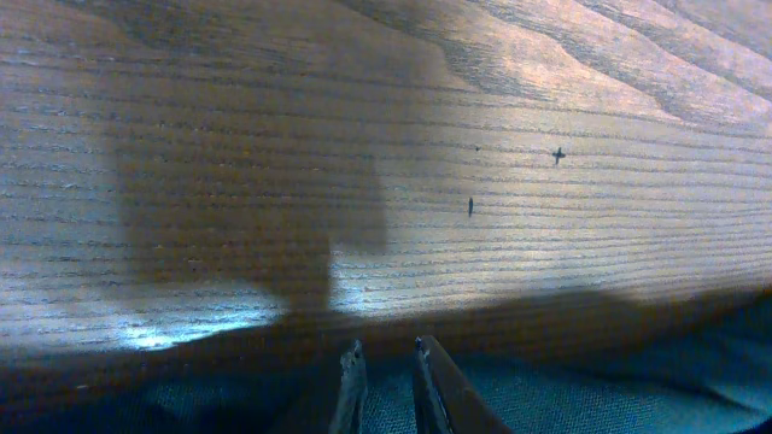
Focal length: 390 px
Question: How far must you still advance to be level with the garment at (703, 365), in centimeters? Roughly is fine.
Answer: ~5 centimeters

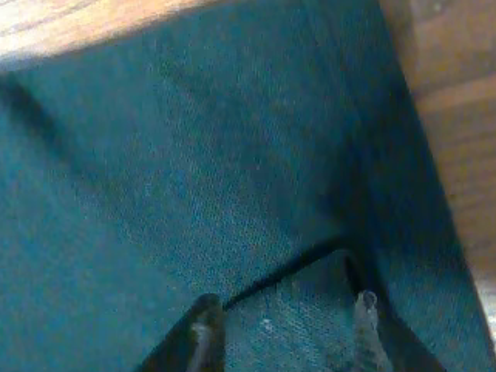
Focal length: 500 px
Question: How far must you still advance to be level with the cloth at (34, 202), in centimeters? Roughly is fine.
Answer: ~8 centimeters

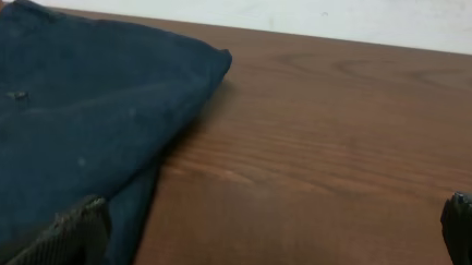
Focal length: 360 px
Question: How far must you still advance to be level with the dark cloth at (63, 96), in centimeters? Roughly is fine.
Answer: ~19 centimeters

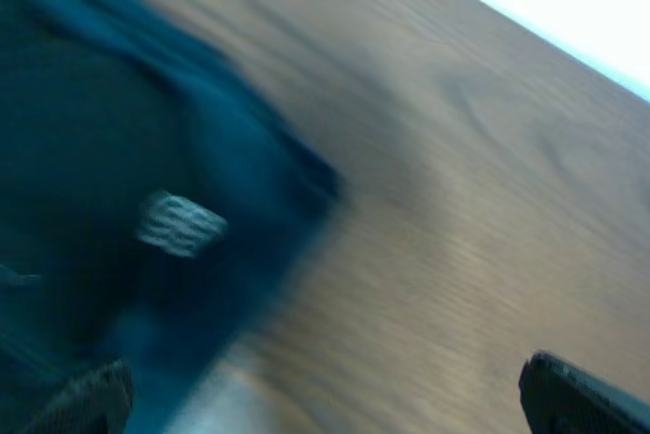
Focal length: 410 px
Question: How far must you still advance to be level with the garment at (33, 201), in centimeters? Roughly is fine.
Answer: ~13 centimeters

